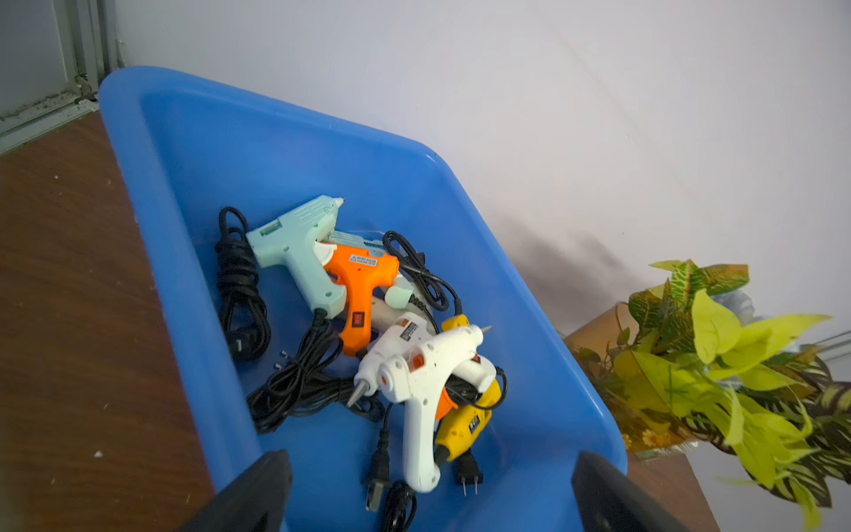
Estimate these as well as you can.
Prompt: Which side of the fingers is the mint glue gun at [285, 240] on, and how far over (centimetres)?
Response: It's 13.2 centimetres left.

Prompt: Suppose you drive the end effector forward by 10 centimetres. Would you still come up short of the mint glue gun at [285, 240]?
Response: yes

